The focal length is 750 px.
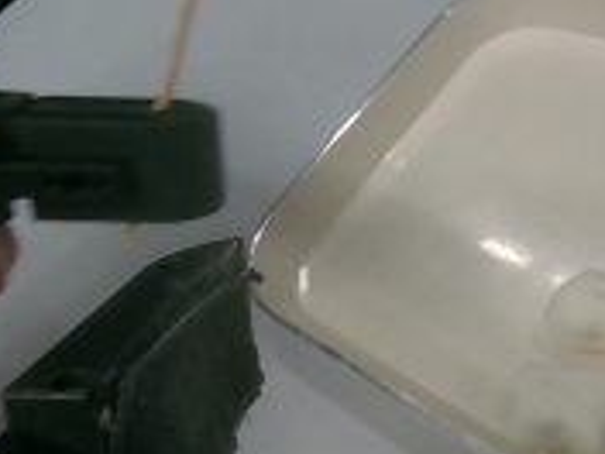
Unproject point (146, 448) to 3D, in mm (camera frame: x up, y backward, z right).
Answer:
(-21, -73, -14)

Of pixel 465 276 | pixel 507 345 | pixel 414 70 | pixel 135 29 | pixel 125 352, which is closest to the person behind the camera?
pixel 125 352

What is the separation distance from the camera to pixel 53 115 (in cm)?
16.9

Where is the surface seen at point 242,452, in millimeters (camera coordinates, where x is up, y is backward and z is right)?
(-65, -222, -16)

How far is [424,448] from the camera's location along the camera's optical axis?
0.632ft

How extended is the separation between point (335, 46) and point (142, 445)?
266 millimetres

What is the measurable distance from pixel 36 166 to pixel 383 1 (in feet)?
0.650

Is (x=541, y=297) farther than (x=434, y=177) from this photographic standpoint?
No

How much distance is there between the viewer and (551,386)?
16.7 cm

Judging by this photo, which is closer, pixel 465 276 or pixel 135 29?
pixel 465 276

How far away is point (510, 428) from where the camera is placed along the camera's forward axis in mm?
178

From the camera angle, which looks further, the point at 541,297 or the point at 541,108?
the point at 541,108

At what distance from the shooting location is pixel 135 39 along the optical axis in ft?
1.318

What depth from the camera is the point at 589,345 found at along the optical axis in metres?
0.176

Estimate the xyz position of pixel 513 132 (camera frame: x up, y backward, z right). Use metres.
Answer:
(0.032, -0.241, 0.070)

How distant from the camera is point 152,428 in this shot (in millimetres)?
74

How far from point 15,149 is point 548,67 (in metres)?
0.169

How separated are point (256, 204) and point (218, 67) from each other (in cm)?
9.5

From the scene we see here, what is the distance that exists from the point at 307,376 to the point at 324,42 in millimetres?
157

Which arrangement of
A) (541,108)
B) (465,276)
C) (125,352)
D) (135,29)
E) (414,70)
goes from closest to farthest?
(125,352), (465,276), (541,108), (414,70), (135,29)

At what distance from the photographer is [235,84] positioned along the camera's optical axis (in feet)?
1.100

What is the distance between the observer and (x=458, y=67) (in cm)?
26.9

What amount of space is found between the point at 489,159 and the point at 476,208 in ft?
0.064
